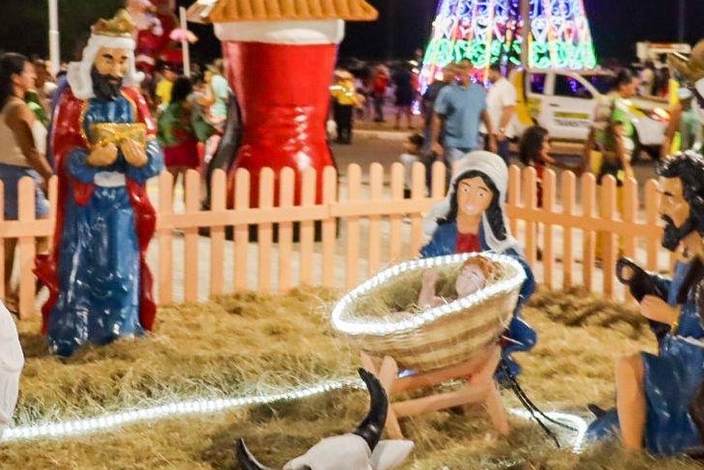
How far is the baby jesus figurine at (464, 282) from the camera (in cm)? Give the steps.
Edges: (419, 293), (495, 267)
Physical span: about 36.8 cm
Span in pixels = sqrt((495 - 419)^2 + (293 - 267)^2) = 80 px
Focal length: about 1310 px
Distance from the camera = focal length * physical span / span in pixels = 1310 * 36.8 / 80 = 602.6 cm
